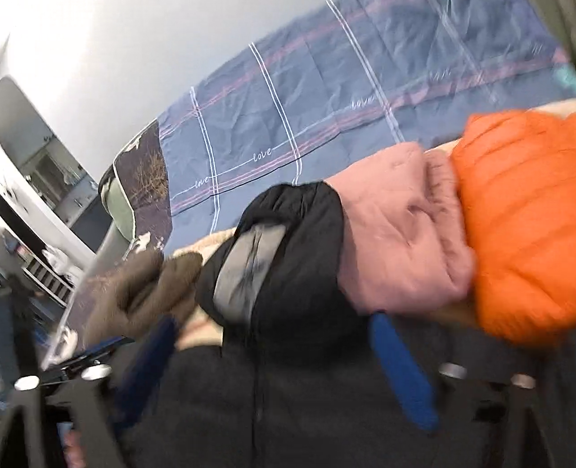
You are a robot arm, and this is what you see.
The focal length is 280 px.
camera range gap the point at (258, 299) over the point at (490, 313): 72 mm
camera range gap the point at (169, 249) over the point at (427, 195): 753 mm
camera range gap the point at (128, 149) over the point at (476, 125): 889 mm
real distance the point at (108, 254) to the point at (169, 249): 586 mm
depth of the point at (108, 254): 1274 mm
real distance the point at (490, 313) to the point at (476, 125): 268 mm
